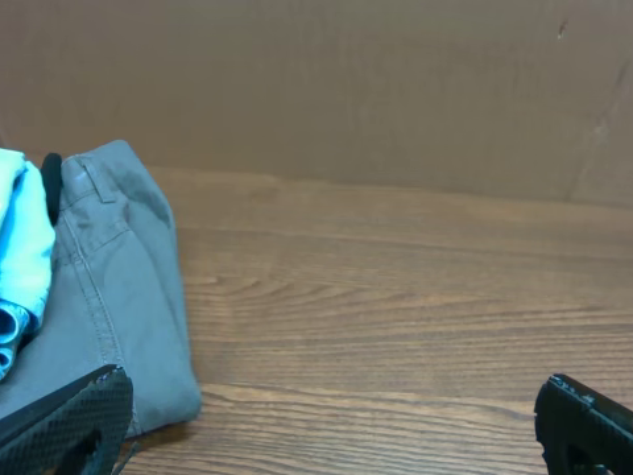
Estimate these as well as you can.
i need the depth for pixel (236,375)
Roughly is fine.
304 mm
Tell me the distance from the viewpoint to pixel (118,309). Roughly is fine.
266 mm
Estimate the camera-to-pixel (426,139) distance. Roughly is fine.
576 mm
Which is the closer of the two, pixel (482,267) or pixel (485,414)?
pixel (485,414)
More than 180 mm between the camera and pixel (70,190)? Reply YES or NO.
YES
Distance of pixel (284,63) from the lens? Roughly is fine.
531 mm
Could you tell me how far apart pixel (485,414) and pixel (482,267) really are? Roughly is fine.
193 mm
